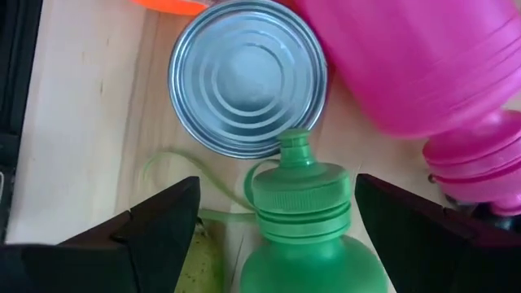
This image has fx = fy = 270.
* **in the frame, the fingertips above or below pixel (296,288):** above
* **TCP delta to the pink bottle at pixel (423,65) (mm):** 60 to the right, 48 up and 22 forward
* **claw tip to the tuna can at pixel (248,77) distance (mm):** 63
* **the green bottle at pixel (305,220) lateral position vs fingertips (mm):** 9 to the right
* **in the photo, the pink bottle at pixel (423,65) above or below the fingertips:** above
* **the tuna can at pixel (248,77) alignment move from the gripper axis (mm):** 16 to the left and 40 up
